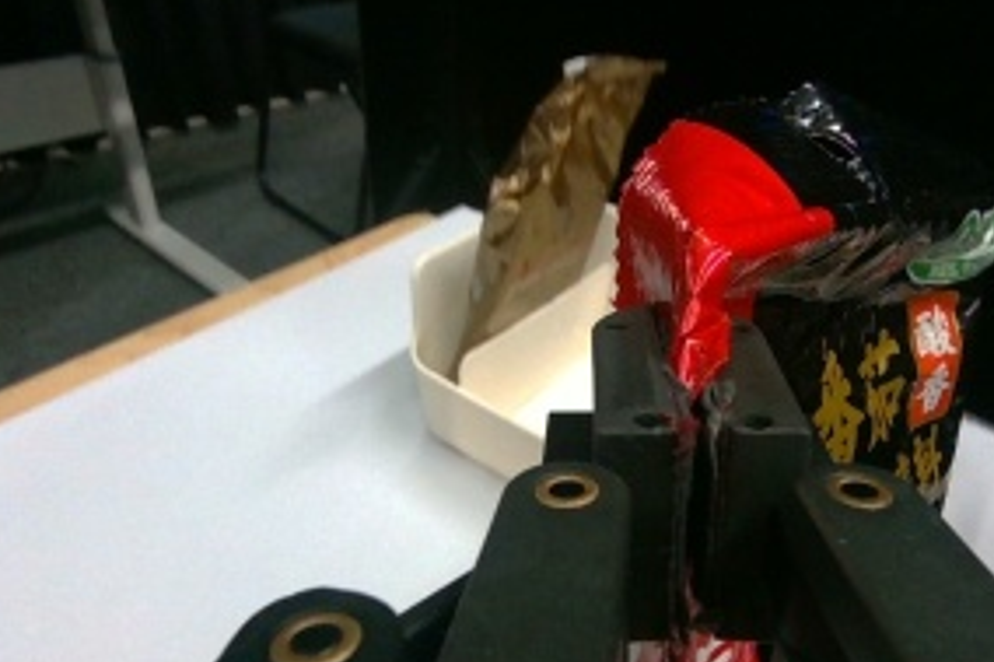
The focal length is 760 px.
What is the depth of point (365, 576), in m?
0.326
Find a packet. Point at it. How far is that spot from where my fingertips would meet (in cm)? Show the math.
Where the fingertips would meet: at (663, 398), depth ≈ 11.4 cm
Packet: at (558, 173), depth ≈ 33.3 cm
Forward = object depth - fingertip depth = 33.3 - 11.4 = 21.9 cm
Right of the fingertips ≈ -2.7 cm
Down from the fingertips ≈ -8.4 cm
Straight-line distance = √(forward² + right² + down²) = √(21.9² + (-2.7)² + (-8.4)²) = 23.6 cm
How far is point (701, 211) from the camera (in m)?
0.105
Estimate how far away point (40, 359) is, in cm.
135.0
